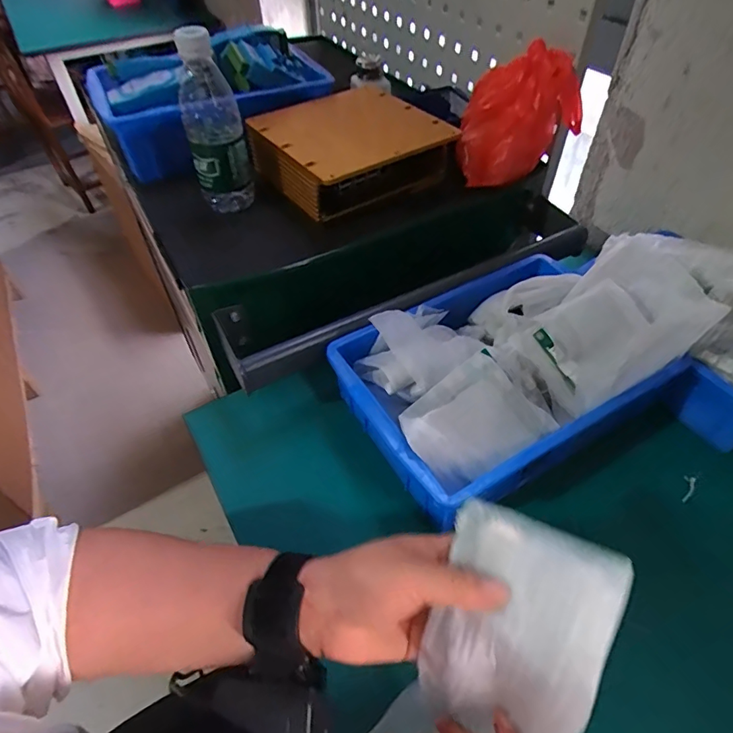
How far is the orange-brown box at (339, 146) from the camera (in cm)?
57.6
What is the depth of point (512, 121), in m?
0.51
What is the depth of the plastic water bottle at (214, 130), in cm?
52.1
